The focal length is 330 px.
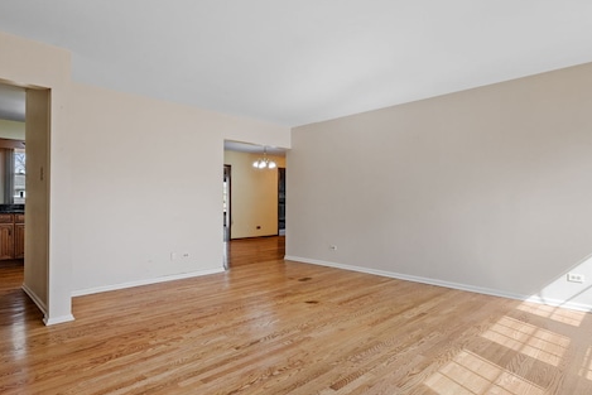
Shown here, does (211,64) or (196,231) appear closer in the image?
(211,64)

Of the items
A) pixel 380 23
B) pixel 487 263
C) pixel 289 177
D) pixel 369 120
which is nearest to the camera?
pixel 380 23

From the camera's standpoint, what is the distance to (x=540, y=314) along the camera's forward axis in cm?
359

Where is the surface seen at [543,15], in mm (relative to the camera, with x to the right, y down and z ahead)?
(1984, -1467, 2823)

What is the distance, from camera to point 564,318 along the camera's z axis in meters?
3.50

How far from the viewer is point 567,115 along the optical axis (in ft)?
12.6

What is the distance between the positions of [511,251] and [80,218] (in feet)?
17.3

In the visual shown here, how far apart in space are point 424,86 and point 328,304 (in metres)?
3.00

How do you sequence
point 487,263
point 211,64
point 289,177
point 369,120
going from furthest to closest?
point 289,177
point 369,120
point 487,263
point 211,64

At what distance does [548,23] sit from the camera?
116 inches

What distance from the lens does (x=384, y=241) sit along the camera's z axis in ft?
17.3

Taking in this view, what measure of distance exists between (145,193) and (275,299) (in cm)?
232

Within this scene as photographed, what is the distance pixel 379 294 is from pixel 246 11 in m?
3.42

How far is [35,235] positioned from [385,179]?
15.4 ft

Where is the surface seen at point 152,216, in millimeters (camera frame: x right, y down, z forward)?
(-2051, 269, 4596)

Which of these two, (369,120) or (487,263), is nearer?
(487,263)

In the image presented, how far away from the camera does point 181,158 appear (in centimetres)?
491

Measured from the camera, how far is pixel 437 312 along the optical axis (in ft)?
11.7

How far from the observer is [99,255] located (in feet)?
13.4

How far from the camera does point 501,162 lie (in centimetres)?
426

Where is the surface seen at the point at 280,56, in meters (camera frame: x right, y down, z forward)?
(-0.17, -1.45, 3.44)

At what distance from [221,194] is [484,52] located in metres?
3.91
